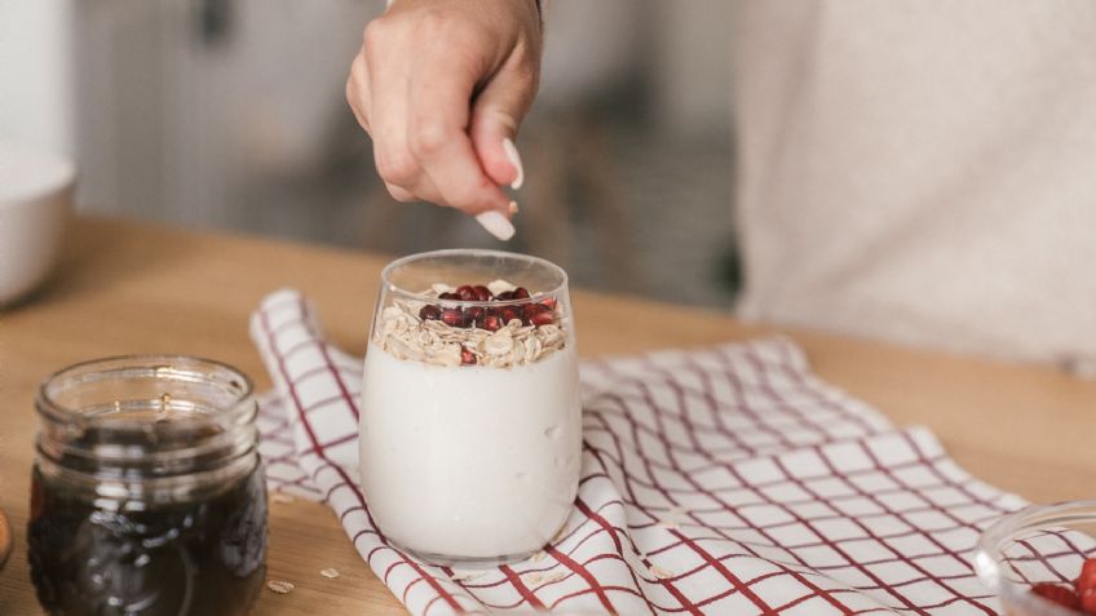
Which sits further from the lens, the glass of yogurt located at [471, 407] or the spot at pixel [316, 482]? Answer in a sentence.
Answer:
I'd go with the spot at pixel [316, 482].
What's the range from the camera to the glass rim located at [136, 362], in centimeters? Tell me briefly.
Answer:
Close to 63.8 cm.
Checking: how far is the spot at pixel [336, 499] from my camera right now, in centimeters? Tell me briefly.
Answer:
Estimated at 70.2 cm.
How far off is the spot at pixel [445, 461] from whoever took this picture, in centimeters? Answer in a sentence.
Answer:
It's roughly 63.6 cm from the lens.
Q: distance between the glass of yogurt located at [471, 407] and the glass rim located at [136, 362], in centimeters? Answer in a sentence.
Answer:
My estimate is 11.7 cm.
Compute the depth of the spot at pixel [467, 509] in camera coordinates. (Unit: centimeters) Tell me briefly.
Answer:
Somewhere near 64.0 cm.
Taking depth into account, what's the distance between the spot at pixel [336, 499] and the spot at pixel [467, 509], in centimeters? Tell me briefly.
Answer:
Best guess: 8.1 cm.
